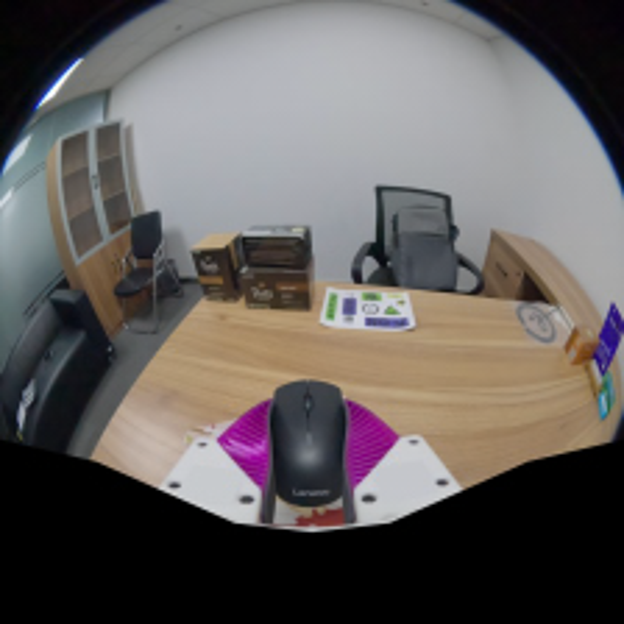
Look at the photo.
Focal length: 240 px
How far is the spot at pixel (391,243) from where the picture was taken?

1.096 m

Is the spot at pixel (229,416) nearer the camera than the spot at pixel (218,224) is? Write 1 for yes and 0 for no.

1

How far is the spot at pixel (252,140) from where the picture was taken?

1.332 m

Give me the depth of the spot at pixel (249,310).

0.551 m

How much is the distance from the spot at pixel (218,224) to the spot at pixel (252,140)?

0.731 m

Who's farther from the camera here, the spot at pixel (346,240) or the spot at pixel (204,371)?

the spot at pixel (346,240)

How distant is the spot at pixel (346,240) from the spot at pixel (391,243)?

0.613 m

